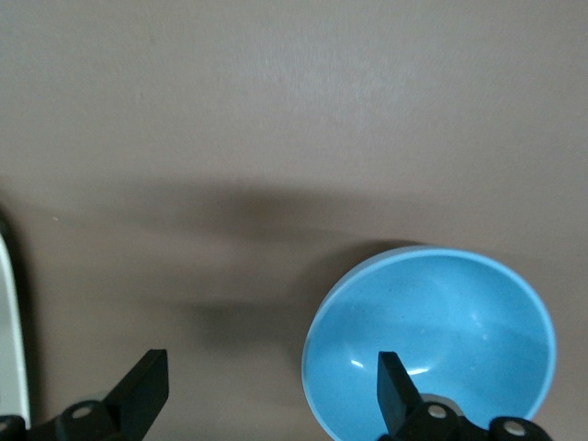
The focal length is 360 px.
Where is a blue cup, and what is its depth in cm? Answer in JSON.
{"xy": [469, 328], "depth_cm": 22.4}
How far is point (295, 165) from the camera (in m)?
0.21
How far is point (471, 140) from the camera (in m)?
0.21
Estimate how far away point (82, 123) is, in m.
0.21
